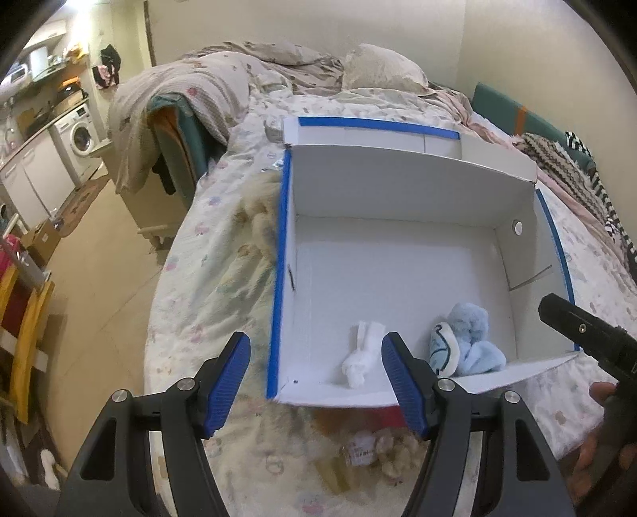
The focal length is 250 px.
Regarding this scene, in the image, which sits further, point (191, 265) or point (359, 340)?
point (191, 265)

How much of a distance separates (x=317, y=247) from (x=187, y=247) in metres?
0.193

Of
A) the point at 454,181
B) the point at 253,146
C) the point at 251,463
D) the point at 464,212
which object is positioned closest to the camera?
the point at 251,463

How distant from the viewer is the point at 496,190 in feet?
0.799

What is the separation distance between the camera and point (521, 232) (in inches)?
10.33

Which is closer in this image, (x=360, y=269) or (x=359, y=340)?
(x=359, y=340)

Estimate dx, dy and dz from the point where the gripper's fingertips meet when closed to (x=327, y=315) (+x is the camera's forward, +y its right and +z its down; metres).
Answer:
(0.146, 0.013, 0.016)

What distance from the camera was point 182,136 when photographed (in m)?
0.379

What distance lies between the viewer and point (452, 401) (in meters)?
0.062

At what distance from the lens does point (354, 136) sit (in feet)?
1.327

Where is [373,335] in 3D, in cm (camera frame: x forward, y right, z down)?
(26.1, 6.4, 7.2)

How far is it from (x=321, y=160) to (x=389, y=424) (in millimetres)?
279

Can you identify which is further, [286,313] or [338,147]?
[338,147]

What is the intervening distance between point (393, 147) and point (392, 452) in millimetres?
476

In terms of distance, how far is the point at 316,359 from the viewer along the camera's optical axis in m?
0.256

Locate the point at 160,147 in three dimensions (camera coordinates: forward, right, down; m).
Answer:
(0.403, -0.336, -0.267)

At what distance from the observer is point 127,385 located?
631 mm

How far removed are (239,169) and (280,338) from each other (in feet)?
1.311

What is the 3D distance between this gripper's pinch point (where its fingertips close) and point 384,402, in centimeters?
7.2

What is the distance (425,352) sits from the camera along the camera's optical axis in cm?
25.5

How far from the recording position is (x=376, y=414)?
0.217 meters

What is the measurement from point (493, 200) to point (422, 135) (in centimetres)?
22.2

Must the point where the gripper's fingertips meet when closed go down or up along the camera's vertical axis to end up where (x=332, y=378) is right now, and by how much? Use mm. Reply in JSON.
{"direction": "down", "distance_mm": 81}

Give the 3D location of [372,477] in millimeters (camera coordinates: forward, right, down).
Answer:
(175, 56, 207)

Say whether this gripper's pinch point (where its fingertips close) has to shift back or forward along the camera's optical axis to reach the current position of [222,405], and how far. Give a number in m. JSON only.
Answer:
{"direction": "back", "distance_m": 0.056}

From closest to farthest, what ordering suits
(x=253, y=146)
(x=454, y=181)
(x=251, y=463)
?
(x=251, y=463)
(x=454, y=181)
(x=253, y=146)

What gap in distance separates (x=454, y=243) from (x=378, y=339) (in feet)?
0.601
